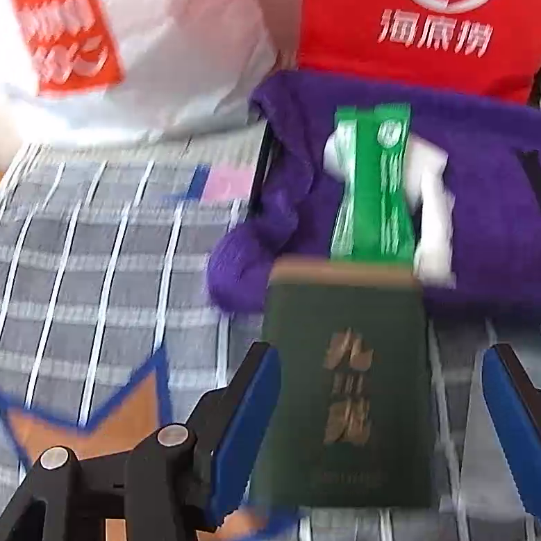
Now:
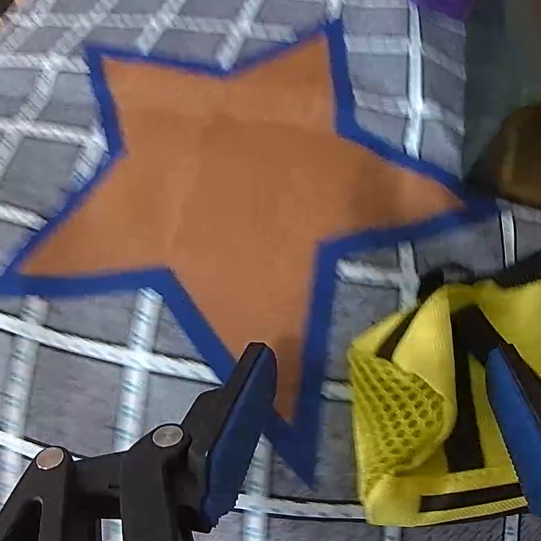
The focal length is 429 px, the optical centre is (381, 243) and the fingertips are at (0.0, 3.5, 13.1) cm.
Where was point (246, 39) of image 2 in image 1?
[94, 386]
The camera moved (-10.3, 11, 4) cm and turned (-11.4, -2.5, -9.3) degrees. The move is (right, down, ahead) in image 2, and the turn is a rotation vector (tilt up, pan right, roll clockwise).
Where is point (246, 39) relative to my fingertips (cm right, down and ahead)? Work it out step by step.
In image 1: (94, 386)
Lens distortion: too large to triangulate
Depth ≈ 17.5 cm
Right of the camera ≈ -6.2 cm
Down from the camera ≈ -9.4 cm
Offset = (right, down, depth) - fingertips = (-6.2, -9.4, 17.5) - (0.0, 3.5, 13.1) = (-6.2, -12.9, 4.4) cm
Is that point where the fingertips would close? no
